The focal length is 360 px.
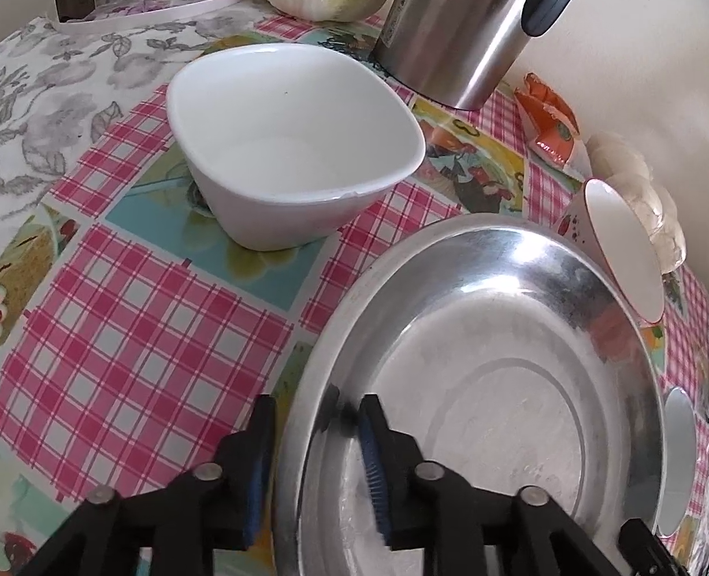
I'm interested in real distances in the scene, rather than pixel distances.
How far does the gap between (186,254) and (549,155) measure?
322 millimetres

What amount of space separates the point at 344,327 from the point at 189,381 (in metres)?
0.08

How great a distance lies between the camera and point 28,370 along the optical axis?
11.1 cm

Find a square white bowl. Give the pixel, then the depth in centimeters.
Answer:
[293,143], 20.9 centimeters

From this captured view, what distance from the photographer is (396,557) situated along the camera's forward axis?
0.11 metres

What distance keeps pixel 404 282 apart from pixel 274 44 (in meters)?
0.15

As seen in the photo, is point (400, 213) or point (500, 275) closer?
point (500, 275)

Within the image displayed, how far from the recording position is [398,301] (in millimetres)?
134

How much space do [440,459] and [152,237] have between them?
17.2 cm

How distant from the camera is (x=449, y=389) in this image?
146 mm

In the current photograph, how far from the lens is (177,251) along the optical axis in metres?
0.16

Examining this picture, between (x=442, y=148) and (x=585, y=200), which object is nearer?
(x=585, y=200)

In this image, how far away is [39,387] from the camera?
0.11 metres

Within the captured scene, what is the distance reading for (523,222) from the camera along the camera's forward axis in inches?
6.25

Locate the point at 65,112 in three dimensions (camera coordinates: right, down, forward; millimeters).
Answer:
(-205, -137, 171)

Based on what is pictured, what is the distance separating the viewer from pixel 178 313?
0.15 meters

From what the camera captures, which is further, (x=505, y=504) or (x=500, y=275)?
(x=500, y=275)

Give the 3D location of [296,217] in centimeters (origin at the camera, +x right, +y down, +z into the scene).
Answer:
(-2.2, -2.7, 13.4)
